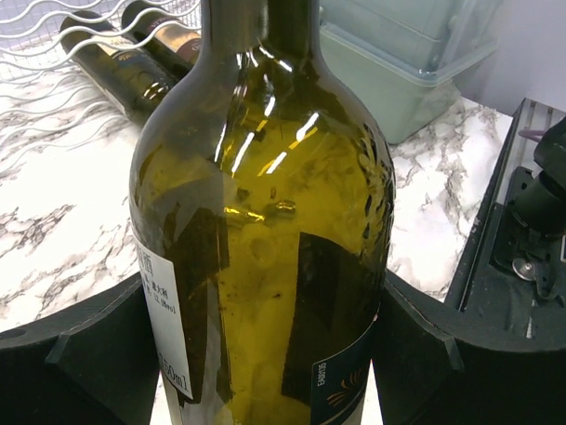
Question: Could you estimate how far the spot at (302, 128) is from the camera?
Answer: About 0.080 m from the camera.

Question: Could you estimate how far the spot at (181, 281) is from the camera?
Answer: About 0.084 m from the camera.

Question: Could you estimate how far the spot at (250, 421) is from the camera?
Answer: About 0.097 m from the camera.

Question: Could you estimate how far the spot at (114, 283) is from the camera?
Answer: About 0.338 m from the camera.

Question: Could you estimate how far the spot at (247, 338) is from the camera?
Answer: About 0.086 m from the camera.

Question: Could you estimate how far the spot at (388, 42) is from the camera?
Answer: About 0.443 m from the camera.

